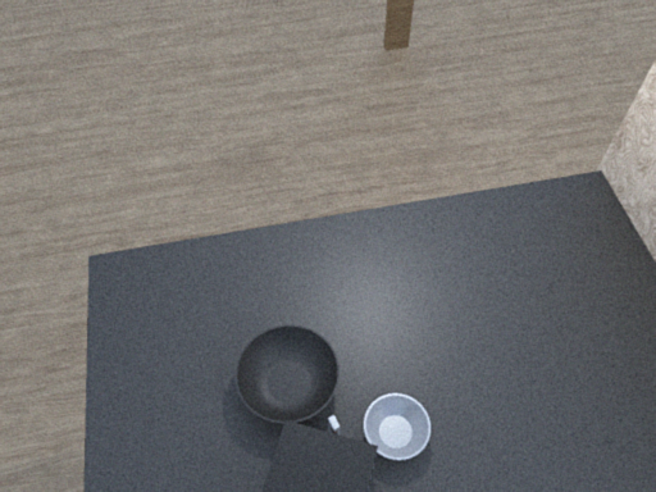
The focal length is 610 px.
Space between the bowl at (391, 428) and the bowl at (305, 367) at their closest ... 5 cm
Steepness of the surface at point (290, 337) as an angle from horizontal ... 53 degrees
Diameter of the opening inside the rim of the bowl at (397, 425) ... 9 cm
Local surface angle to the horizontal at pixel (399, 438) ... 1 degree
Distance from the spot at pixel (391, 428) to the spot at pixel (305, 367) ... 16 cm
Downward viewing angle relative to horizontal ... 56 degrees
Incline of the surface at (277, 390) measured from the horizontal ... 0 degrees
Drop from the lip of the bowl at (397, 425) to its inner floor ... 3 cm
